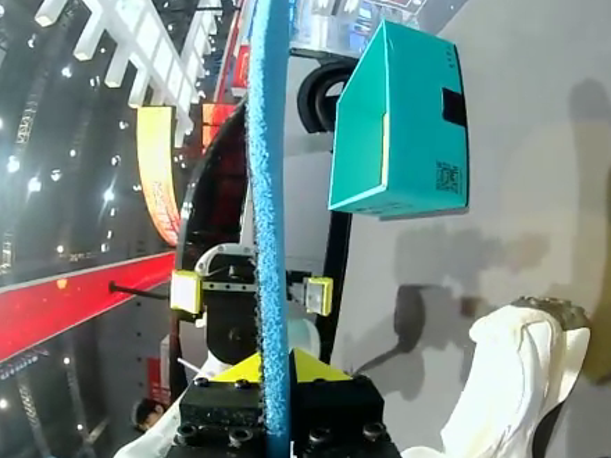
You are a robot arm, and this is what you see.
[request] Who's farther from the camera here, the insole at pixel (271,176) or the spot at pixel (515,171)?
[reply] Farther: the spot at pixel (515,171)
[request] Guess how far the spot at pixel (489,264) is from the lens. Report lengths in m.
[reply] The depth is 0.33 meters.
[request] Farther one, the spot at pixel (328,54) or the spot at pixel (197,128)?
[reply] The spot at pixel (197,128).
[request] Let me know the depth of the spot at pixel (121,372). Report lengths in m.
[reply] Depth: 5.22 meters.
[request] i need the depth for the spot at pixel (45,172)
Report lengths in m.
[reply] About 3.76 meters from the camera.
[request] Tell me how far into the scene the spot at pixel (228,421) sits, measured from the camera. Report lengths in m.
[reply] Around 0.07 meters.
